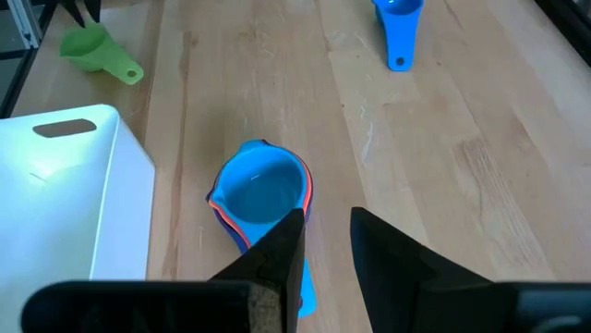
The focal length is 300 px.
What offset, measured in the gripper's frame, separates the fingertips from the green cup at [93, 50] in millimeters?

left 278, up 64 and forward 322

Would lining up on the single blue cup at [397, 23] mean heading right?

Yes.

What distance lies between the white basket at [55, 186] and the tips of the gripper in millimeters? Number only.

349

